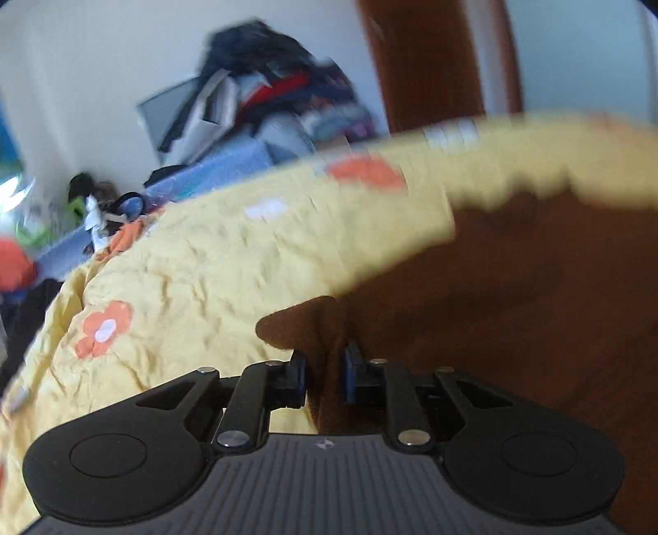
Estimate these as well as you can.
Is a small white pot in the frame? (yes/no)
No

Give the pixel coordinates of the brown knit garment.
(514,313)

